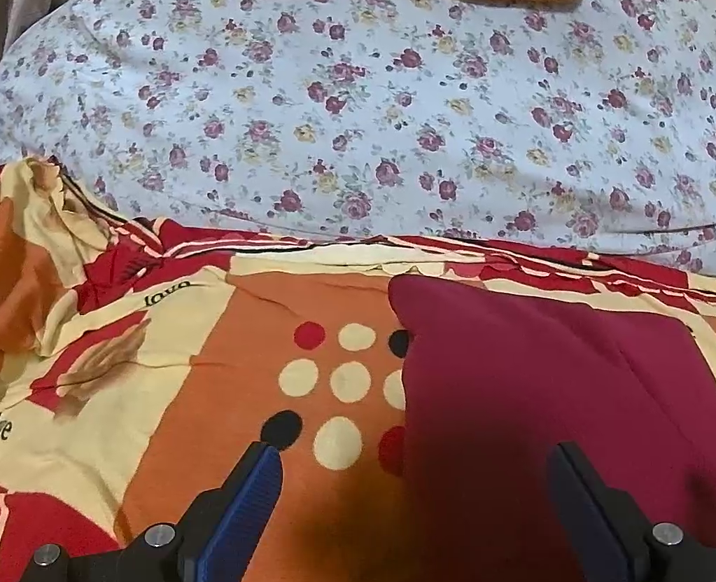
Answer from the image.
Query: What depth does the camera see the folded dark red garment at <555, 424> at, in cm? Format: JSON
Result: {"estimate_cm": 16.5}
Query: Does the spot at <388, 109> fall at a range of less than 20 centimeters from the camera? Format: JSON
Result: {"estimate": false}
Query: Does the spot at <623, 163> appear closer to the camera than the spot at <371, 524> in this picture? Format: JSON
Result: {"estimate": false}
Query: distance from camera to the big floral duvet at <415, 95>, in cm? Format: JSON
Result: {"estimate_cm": 45.3}
